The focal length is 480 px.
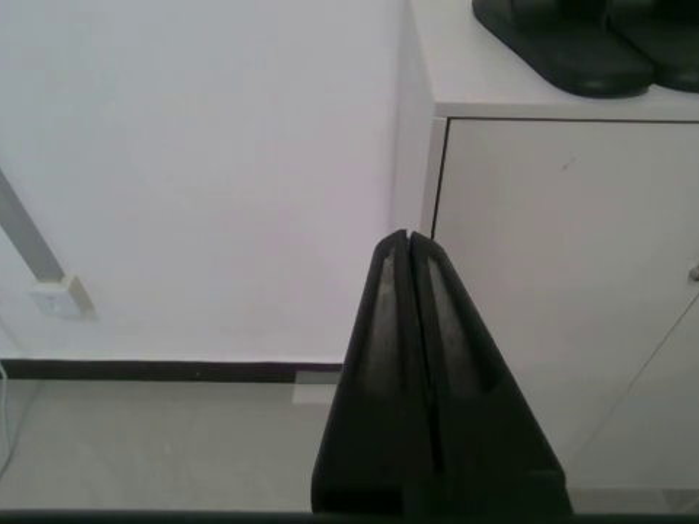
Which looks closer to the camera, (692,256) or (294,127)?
(692,256)

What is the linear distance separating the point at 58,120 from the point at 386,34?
35.0 centimetres

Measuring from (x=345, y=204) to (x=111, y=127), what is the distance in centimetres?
26.4

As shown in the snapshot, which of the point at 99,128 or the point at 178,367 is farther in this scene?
the point at 178,367

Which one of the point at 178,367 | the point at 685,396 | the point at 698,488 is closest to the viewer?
the point at 685,396

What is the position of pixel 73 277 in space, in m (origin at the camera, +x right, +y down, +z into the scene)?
(-0.376, 0.021, 0.653)

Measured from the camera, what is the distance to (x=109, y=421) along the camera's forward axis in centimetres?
77.1

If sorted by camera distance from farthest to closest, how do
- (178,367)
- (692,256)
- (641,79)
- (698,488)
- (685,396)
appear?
(178,367), (698,488), (685,396), (692,256), (641,79)

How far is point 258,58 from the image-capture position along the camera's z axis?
0.462 metres

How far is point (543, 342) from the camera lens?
372 mm

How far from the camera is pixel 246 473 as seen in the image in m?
0.718

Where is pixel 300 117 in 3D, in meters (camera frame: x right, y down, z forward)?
(-0.052, -0.151, 0.497)

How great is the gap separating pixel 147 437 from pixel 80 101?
517 mm

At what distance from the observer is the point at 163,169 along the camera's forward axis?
0.541 m

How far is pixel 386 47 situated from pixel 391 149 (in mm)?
105

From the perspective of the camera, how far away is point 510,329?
359 mm

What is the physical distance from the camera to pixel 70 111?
498mm

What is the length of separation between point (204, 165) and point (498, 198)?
14.60 inches

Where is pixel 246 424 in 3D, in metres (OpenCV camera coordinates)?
(-0.168, 0.264, 0.769)

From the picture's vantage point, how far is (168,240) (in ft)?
2.006

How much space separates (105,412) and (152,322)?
19.4cm

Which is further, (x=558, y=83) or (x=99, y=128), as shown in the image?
(x=99, y=128)

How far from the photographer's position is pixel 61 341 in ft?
2.472
